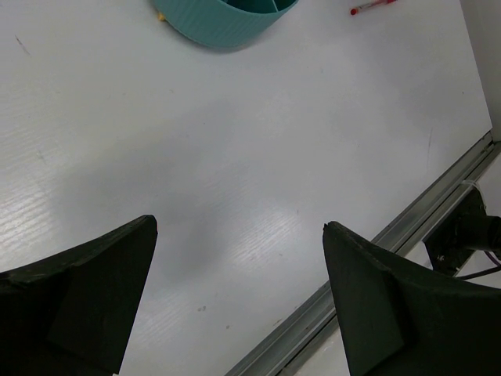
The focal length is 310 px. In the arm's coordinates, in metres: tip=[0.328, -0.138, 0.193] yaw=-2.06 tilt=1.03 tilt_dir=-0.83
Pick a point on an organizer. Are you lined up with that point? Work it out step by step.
Organizer: pixel (227, 23)
Spot straight below the gripper: (156, 216)
Gap right in the picture ≈ 0.040 m
Gap up in the picture ≈ 0.173 m
Picture right, in the arm's axes = (cos(yaw), sin(yaw)) = (cos(-2.06), sin(-2.06)) = (-0.470, -0.883)
Picture up, in the arm's axes = (-sin(yaw), cos(yaw)) = (0.883, -0.470)
Move = gap right · picture right + gap up · picture up = 0.040 · (-0.470, -0.883) + 0.173 · (0.883, -0.470) = (0.134, -0.117) m
New position = tip + move = (0.328, -0.138) + (0.134, -0.117) = (0.462, -0.255) m
Length of the move = √(0.134² + (-0.117)²) = 0.178 m
Lined up (within 0.02 m)? 0.178 ≥ 0.02, so no
